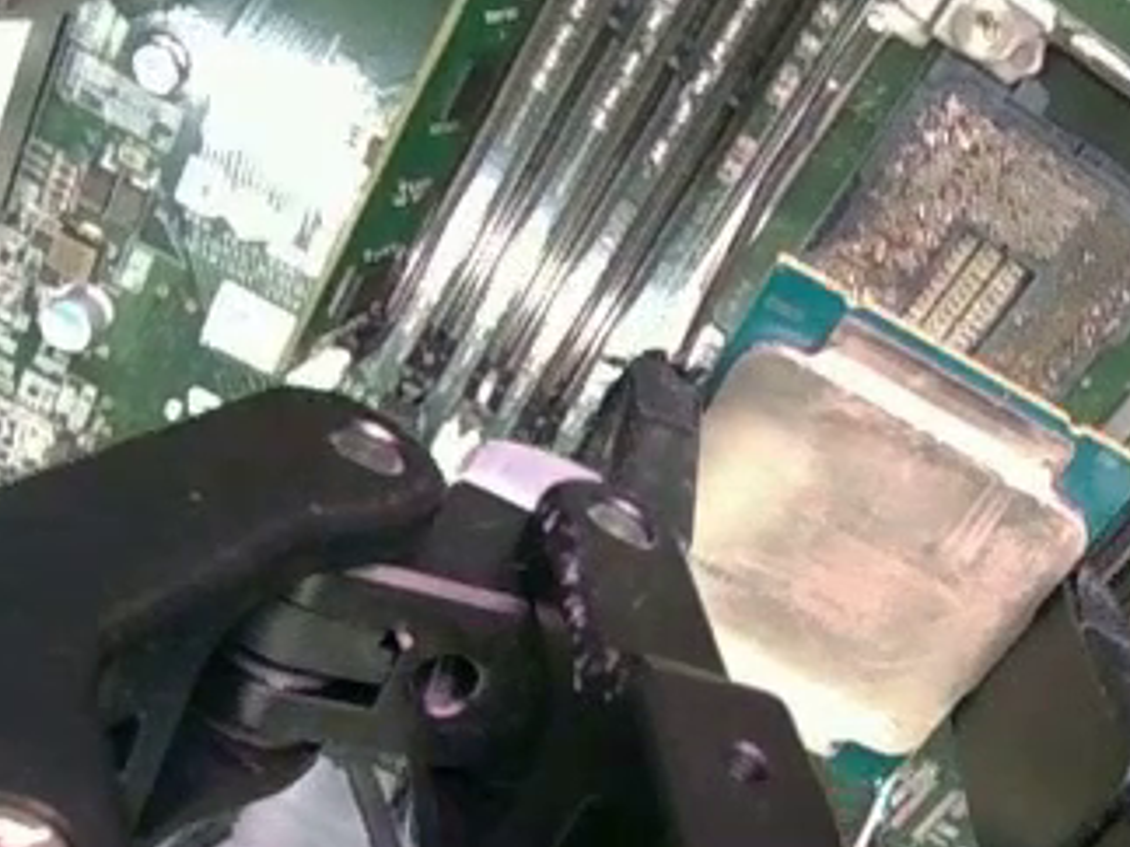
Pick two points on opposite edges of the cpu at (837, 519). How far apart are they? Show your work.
Real size ≈ 4.0 cm
Opposite edges: (702, 441), (1020, 625)
Size in pixels = √((1020 − 702)² + (625 − 441)²) = 367 px
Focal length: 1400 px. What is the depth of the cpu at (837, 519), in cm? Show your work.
Distance = focal length × real size ÷ size in pixels = 1400 × 4.0 ÷ 367 = 15.3 cm
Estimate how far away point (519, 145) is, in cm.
20.6
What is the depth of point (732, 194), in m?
0.21
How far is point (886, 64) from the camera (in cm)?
20.1
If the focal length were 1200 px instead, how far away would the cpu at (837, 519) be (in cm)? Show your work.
Distance = focal length × real size ÷ size in pixels = 1200 × 4.0 ÷ 367 = 13.1 cm
